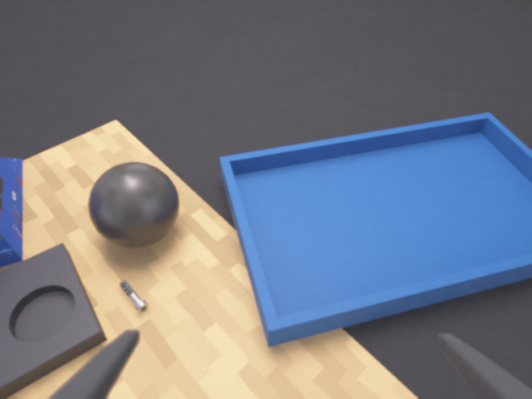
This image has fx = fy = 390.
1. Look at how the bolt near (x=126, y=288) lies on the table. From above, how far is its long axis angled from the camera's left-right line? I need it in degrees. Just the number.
45
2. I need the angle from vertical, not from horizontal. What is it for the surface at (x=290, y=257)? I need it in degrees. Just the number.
90
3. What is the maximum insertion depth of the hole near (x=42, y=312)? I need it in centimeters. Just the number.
0.7
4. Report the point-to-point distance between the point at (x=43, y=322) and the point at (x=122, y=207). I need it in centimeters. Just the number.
8.0
